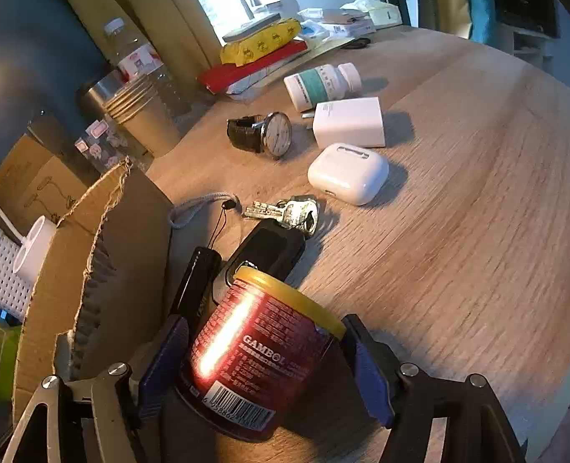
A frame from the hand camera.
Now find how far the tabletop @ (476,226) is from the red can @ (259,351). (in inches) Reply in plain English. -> Measured in 3D, the distance from the red can @ (259,351) to the tabletop @ (476,226) is 5.8 inches.
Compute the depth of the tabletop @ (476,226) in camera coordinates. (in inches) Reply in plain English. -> The tabletop @ (476,226) is at a depth of 5.2 inches.
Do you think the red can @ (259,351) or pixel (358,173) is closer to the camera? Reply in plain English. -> In the depth comparison of the red can @ (259,351) and pixel (358,173), the closer one is the red can @ (259,351).
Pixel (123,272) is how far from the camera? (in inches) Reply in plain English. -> Relative to the camera, pixel (123,272) sits at a depth of 5.3 inches.
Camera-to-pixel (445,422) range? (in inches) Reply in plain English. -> The picture puts pixel (445,422) at a depth of 3.2 inches.
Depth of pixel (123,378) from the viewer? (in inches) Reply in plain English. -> By my estimate, pixel (123,378) is 2.4 inches from the camera.
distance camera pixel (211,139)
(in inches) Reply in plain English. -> In this image, the depth of pixel (211,139) is roughly 11.8 inches.
